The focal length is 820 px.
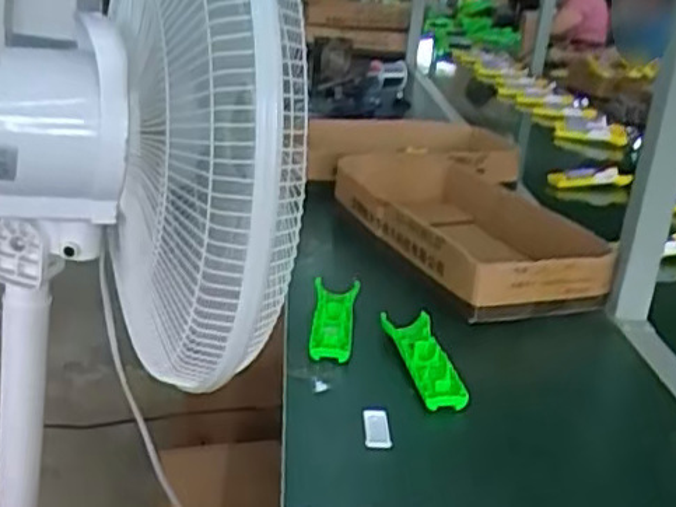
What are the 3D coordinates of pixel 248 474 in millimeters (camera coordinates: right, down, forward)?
(-149, 366, 1358)

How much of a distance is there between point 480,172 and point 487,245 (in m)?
0.15

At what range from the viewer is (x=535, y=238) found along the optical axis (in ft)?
4.28

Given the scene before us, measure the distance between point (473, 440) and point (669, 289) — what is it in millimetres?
673

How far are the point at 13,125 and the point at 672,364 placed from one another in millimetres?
811

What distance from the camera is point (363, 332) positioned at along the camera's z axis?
0.91 metres

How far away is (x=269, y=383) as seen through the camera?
1406mm

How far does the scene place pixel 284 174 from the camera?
50.0 centimetres

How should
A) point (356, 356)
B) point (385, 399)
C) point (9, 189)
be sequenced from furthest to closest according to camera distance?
point (356, 356), point (385, 399), point (9, 189)

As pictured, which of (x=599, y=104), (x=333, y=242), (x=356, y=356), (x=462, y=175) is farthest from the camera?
(x=599, y=104)

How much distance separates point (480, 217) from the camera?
1311mm

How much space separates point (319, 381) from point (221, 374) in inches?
9.97

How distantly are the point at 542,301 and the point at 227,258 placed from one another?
0.57m

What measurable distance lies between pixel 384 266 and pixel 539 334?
206 millimetres

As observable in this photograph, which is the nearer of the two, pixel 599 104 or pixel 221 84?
pixel 221 84

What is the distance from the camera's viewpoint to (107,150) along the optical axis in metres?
0.58

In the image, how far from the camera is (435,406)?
30.70 inches

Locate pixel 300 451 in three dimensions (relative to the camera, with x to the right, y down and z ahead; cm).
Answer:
(-3.4, 17.6, 72.6)

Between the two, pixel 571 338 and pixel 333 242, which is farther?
pixel 333 242

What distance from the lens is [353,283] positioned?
999 mm

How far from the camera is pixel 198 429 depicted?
147.0 cm

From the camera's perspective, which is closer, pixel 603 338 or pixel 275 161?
pixel 275 161

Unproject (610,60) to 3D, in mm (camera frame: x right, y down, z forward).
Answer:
(855, -603, 2595)
